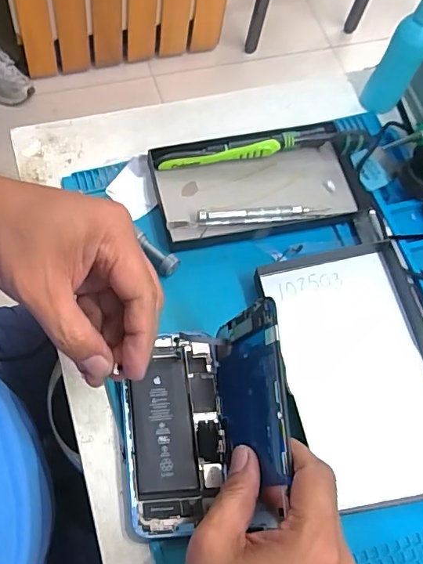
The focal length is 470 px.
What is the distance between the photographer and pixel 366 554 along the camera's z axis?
31.4 cm

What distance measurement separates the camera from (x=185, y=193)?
434mm

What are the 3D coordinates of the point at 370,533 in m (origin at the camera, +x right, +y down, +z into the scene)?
(0.111, 0.179, 0.322)

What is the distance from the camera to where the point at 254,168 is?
0.457 metres

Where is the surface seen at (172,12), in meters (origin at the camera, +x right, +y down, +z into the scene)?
(-0.140, -0.780, 1.591)

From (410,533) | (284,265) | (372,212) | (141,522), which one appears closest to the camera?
(141,522)

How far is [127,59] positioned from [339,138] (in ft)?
4.494

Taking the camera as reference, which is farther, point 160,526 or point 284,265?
point 284,265

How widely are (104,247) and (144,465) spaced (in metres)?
0.156

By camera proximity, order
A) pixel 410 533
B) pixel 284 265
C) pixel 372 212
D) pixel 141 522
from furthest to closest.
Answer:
1. pixel 372 212
2. pixel 284 265
3. pixel 410 533
4. pixel 141 522

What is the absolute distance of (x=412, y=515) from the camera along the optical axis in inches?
13.09

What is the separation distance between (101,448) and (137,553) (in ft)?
0.253

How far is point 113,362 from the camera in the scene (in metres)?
0.277

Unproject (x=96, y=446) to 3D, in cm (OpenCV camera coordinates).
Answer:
(-8.5, 12.1, 31.8)

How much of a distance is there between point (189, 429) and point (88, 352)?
0.109 m

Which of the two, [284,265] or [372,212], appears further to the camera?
[372,212]

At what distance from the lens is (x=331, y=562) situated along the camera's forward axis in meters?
0.215

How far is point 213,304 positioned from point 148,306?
0.132 meters

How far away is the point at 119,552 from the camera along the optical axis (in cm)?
28.5

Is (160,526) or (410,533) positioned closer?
(160,526)

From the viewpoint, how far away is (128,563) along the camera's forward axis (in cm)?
28.3

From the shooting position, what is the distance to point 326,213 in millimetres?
440

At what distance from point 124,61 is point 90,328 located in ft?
5.145
